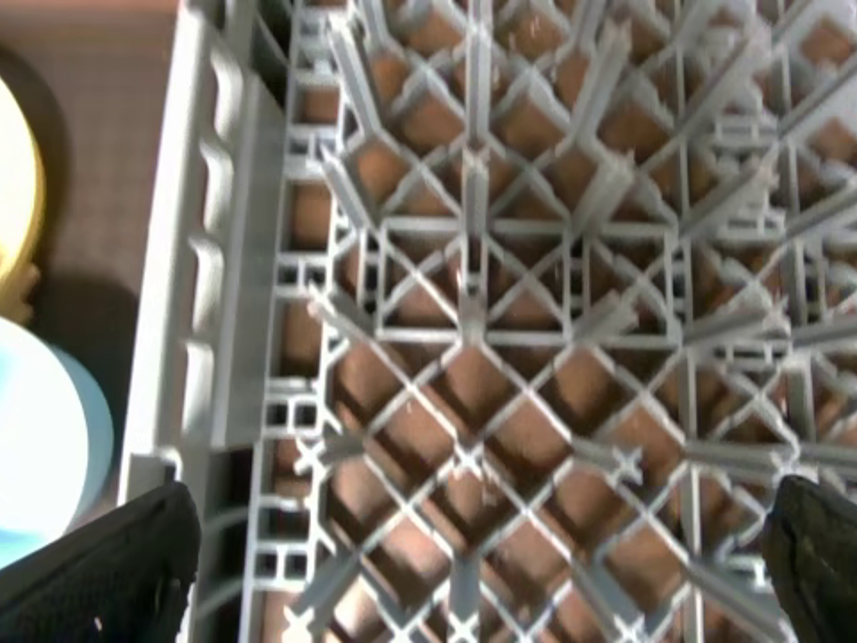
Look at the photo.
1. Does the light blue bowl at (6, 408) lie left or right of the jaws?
left
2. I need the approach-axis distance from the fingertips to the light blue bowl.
165mm
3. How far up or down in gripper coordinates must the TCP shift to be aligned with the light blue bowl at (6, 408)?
86mm down
